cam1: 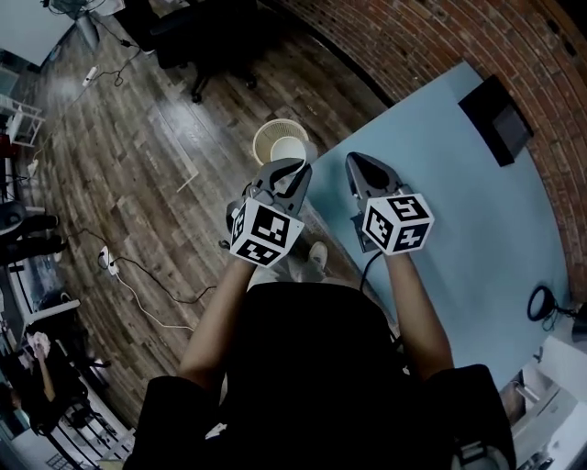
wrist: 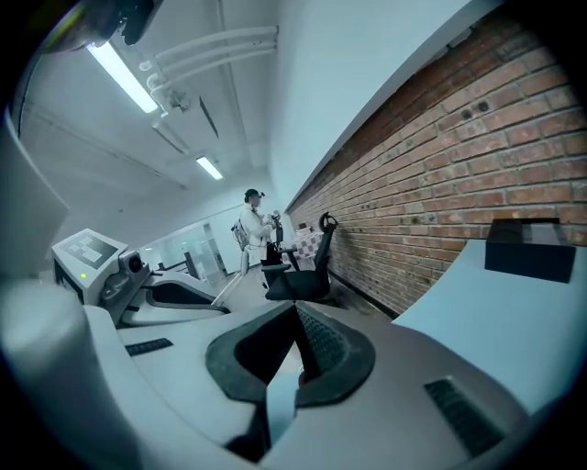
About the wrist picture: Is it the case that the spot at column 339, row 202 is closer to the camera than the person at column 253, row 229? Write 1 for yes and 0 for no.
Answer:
1
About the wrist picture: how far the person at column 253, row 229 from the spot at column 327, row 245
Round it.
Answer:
roughly 1.1 meters
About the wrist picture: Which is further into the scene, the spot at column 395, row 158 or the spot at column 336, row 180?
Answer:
the spot at column 336, row 180
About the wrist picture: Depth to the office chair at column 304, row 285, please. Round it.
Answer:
roughly 1.2 meters
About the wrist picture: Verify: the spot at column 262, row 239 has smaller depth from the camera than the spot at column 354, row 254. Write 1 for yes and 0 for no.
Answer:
0
